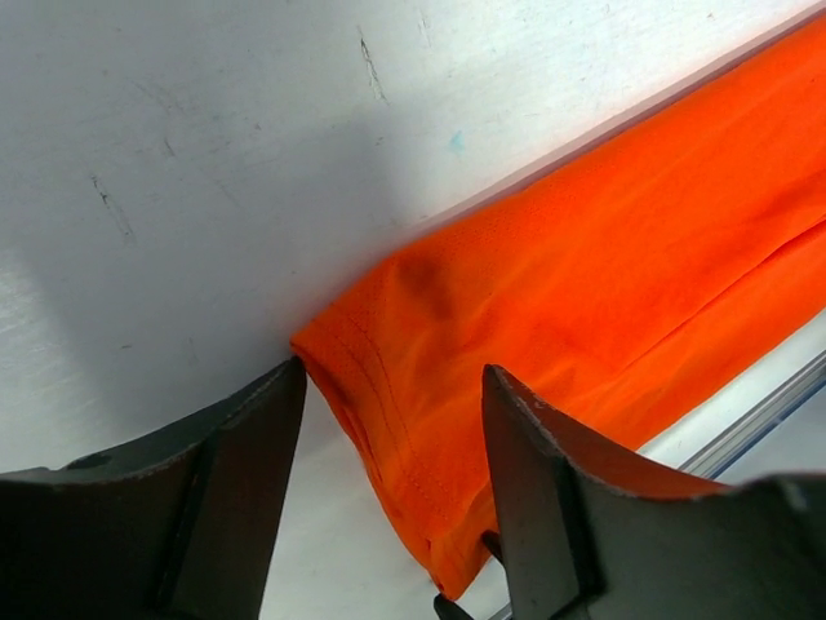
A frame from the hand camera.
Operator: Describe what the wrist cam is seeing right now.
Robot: A piece of bright orange fabric with a stitched hem runs from the lower middle up to the right edge, lying on a scuffed white surface. Two dark gripper fingers come in from the bottom, on either side of the fabric's near end. A metallic strip shows at the lower right.
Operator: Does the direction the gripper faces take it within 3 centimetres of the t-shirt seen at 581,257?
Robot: Nope.
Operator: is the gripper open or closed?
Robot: Open
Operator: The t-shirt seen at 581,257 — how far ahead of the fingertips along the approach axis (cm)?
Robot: 5.5 centimetres.
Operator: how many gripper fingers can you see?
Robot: Two
